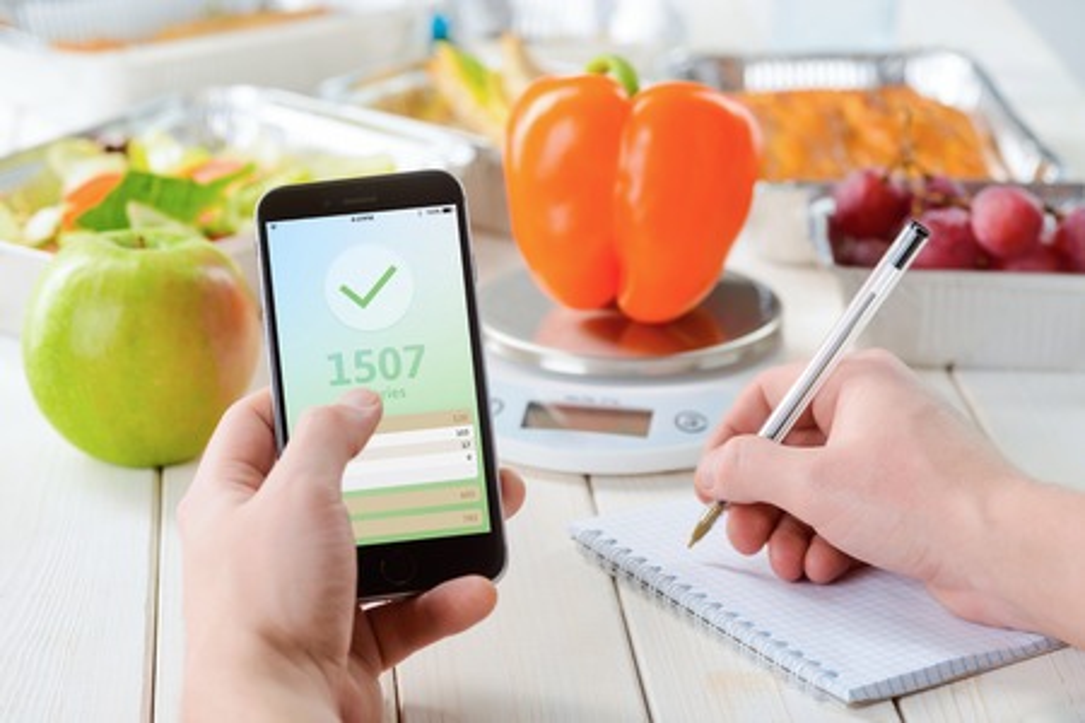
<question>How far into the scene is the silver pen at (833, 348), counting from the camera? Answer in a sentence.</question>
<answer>The distance between the lens and the silver pen at (833, 348) is 95.9 cm.</answer>
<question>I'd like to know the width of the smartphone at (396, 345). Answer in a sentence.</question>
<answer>Side to side, the width of the smartphone at (396, 345) is about 6.9 cm.</answer>
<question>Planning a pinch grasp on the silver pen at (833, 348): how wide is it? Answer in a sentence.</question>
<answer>The true width of the silver pen at (833, 348) is 0.8 cm.</answer>
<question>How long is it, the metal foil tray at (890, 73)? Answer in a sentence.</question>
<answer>Taking its longest dimension, the metal foil tray at (890, 73) measures about 20.6 cm.</answer>
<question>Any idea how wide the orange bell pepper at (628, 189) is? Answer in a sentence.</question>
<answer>A grasp on the orange bell pepper at (628, 189) requires a jaw opening of about 10.5 cm.</answer>
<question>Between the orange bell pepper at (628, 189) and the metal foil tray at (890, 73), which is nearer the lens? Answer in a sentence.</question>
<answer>From the camera's viewpoint, the closer of the metal foil tray at (890, 73) and the orange bell pepper at (628, 189) is the orange bell pepper.</answer>
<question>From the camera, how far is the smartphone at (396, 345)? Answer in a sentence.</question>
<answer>The z-distance from the camera to the smartphone at (396, 345) is 93.8 cm.</answer>
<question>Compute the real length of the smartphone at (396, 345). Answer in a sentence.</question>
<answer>Tip to tip, the smartphone at (396, 345) measures about 13.5 cm.</answer>
